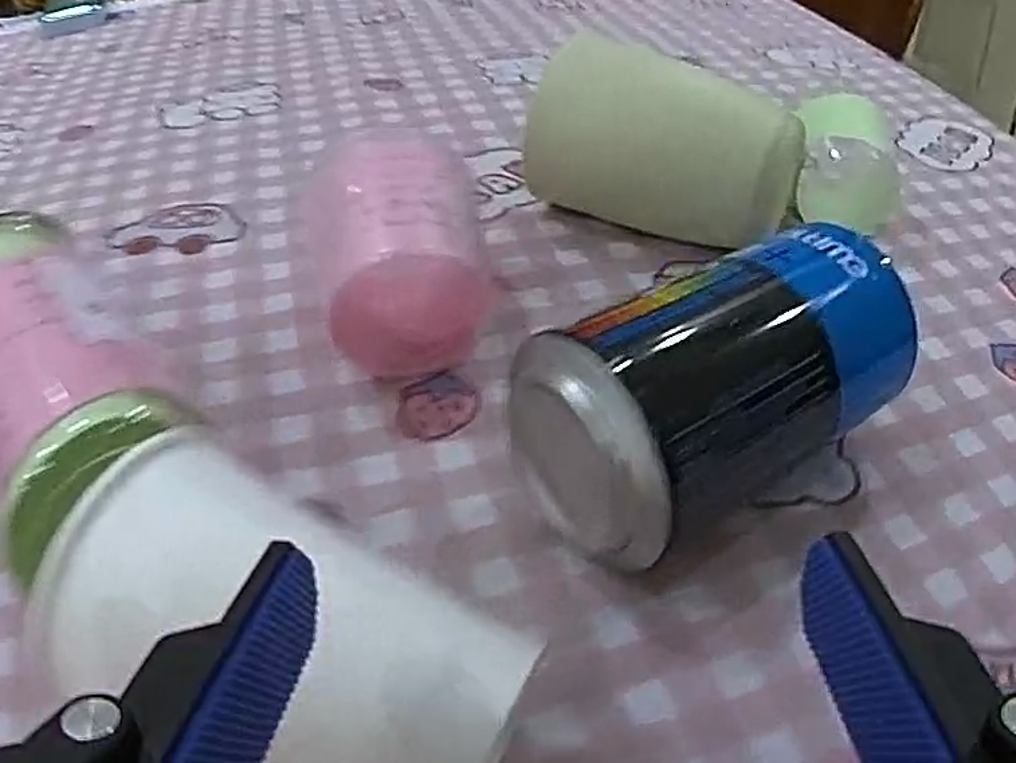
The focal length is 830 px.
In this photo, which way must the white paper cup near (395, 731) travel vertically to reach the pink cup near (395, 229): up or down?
up

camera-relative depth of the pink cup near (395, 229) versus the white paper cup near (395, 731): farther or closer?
farther

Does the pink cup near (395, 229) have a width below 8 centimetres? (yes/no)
yes

